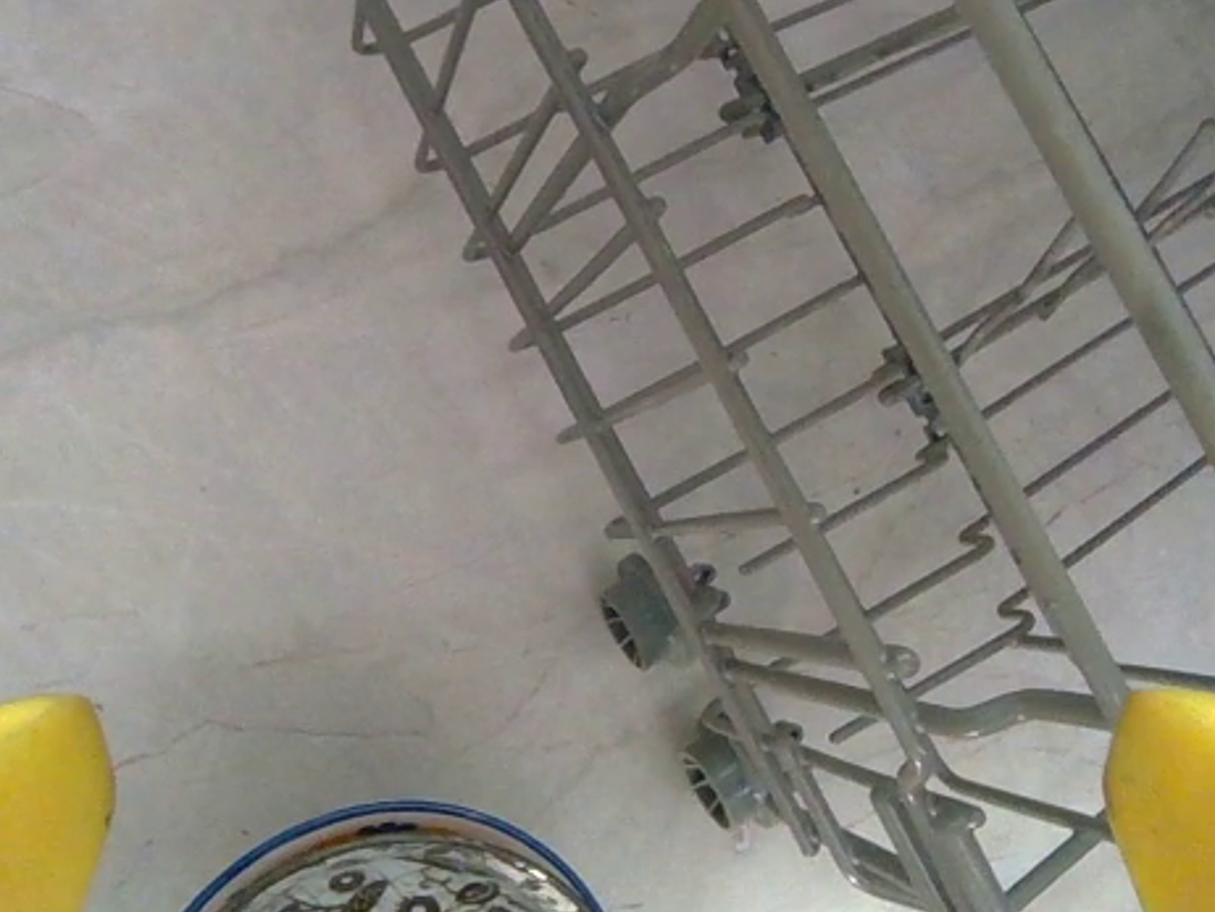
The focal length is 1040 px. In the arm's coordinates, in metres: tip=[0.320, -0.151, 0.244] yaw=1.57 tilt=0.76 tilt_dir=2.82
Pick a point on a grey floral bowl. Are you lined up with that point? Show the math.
Grey floral bowl: at (393, 892)
Spot straight below the gripper: (383, 668)
Offset right in the picture ≈ -0.001 m
Offset up in the picture ≈ -0.049 m
Picture right, in the arm's axes = (cos(yaw), sin(yaw)) = (cos(1.57), sin(1.57)) = (0.001, 1.000)
Picture up, in the arm's axes = (-sin(yaw), cos(yaw)) = (-1.000, 0.001)
Move = offset right * picture right + offset up * picture up = -0.001 * (0.001, 1.000) + (-0.049) * (-1.000, 0.001) = (0.049, -0.001) m
Target = tip + move = (0.320, -0.151) + (0.049, -0.001) = (0.369, -0.152) m
Distance to move = sqrt(0.049^2 + (-0.001)^2) = 0.049 m
Lined up (within 0.02 m)? 0.049 >= 0.02, so no
